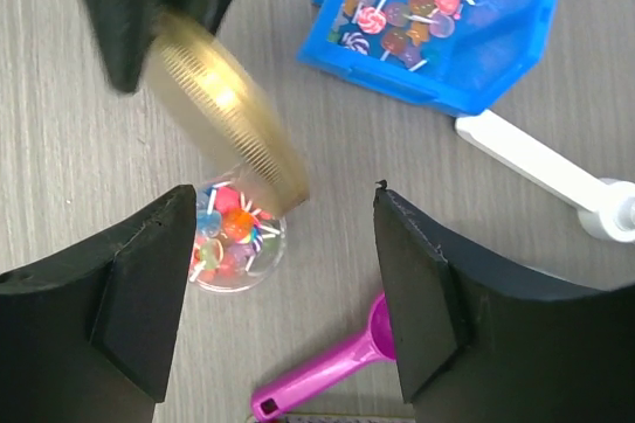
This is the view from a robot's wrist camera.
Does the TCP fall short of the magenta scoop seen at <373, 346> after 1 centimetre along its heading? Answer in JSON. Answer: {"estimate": true}
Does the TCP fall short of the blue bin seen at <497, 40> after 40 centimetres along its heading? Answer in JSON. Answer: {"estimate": false}
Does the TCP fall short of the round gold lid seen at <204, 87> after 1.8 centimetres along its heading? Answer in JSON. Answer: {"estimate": false}
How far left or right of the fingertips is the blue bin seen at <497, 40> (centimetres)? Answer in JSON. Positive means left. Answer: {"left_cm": -16}
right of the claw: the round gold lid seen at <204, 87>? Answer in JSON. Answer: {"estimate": false}
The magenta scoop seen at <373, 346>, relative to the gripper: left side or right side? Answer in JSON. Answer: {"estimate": "right"}
